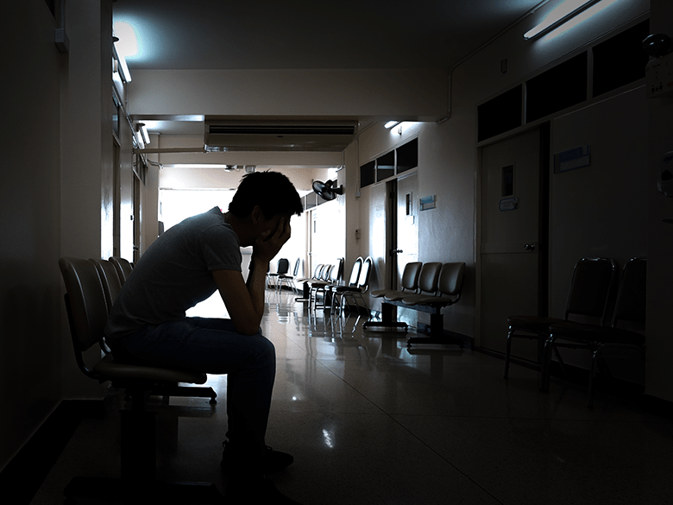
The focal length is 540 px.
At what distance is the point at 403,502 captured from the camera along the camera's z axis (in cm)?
174

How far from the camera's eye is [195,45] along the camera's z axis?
5121mm

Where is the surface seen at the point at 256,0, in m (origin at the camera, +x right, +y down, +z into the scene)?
(-0.62, -1.98, 4.23)

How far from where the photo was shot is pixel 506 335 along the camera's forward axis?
15.5ft

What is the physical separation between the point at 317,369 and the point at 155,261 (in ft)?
8.08

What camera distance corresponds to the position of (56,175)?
103 inches

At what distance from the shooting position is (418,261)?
20.8 ft

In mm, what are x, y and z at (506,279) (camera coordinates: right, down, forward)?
(1504, 236, 4699)

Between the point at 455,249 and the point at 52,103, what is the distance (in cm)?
404

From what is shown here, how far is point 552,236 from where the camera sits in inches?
160

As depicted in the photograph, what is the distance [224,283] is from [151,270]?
26cm

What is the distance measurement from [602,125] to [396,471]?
109 inches

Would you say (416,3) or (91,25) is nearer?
(91,25)

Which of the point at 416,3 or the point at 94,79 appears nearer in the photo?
the point at 94,79

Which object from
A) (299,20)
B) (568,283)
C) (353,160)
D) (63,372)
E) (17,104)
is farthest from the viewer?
(353,160)

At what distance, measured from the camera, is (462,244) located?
17.9 ft

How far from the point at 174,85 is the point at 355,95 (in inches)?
77.3

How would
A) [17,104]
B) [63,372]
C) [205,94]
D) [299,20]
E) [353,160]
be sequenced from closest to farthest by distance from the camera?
1. [17,104]
2. [63,372]
3. [299,20]
4. [205,94]
5. [353,160]

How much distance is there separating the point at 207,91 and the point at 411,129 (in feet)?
8.31

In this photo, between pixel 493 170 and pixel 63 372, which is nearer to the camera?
pixel 63 372

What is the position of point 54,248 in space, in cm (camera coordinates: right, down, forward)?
(-132, -2, 256)

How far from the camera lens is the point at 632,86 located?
10.8 ft

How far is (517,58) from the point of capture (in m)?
4.57
